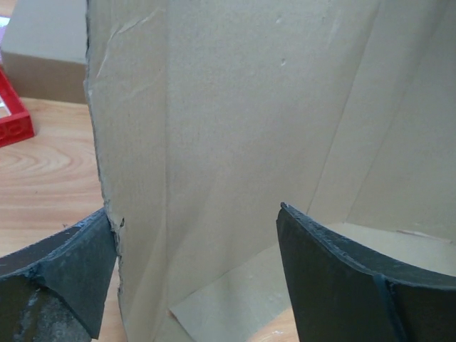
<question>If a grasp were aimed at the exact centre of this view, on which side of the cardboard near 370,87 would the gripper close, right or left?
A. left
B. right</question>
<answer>A. left</answer>
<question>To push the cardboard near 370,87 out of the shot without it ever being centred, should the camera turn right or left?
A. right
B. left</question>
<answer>B. left</answer>
